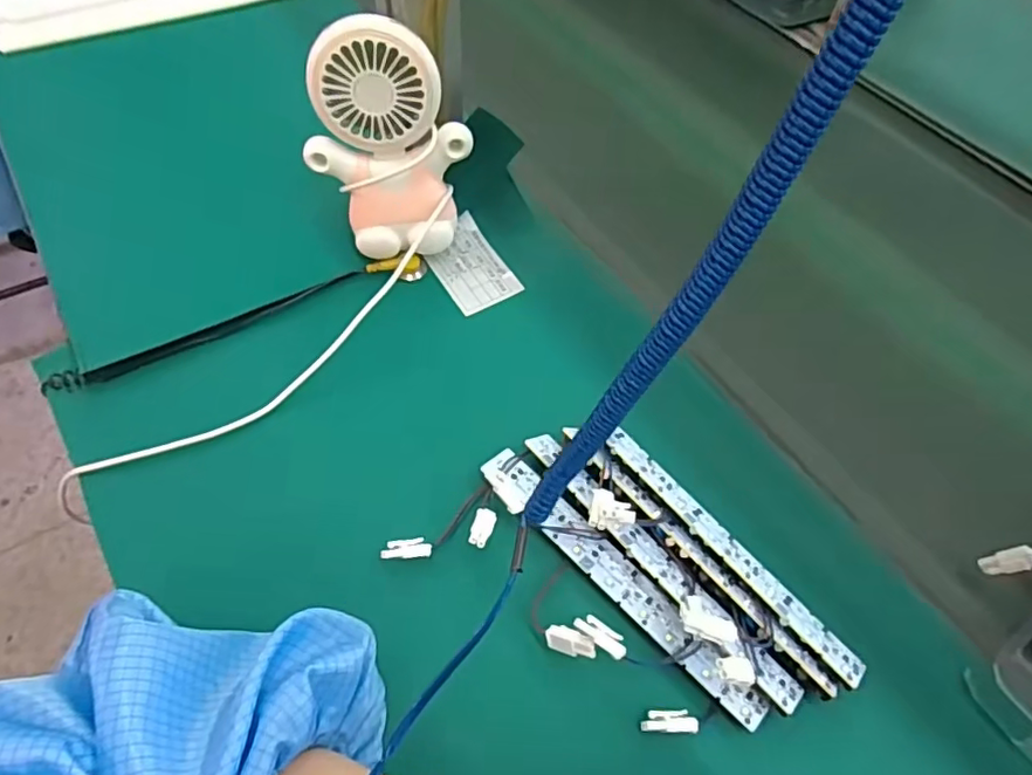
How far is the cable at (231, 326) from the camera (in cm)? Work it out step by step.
Opposite edges: (41, 390), (421, 258)
Actual size ≈ 27.6 cm
Size in the image = √((421 - 41)² + (390 - 258)²) = 402 px
Focal length ≈ 650 px
Depth = focal length × actual size / size in the image = 650 × 27.6 / 402 = 44.6 cm
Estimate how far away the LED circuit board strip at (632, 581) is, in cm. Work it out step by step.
Opposite edges: (488, 459), (763, 720)
Actual size ≈ 20.6 cm
Size in the image = √((763 - 488)² + (720 - 459)²) = 379 px
Depth = focal length × actual size / size in the image = 650 × 20.6 / 379 = 35.3 cm
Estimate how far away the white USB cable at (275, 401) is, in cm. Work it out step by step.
Opposite edges: (57, 496), (449, 202)
Actual size ≈ 30.6 cm
Size in the image = √((449 - 57)² + (496 - 202)²) = 490 px
Depth = focal length × actual size / size in the image = 650 × 30.6 / 490 = 40.6 cm
